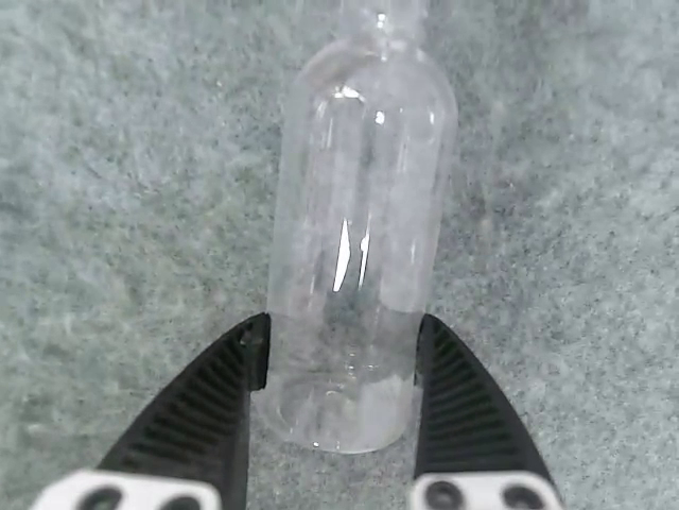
How distant is pixel [33, 77] from pixel [20, 66]? Measure in centimeters.
0.4 cm
Depth of pixel [499, 273] minus depth of pixel [33, 77]? Measure in centimeters.
3.2 cm
Depth of pixel [20, 66] from the viewer? Measure in centimeters.
12.8 cm
Distance from pixel [75, 487] to pixel [158, 27]? Measure in centimeters.
11.4 cm
Is pixel [158, 27] set back farther from the camera than pixel [75, 487]? Return a boolean.
true
Camera distance of pixel [517, 259]? Measure in centimeters.
16.1 cm
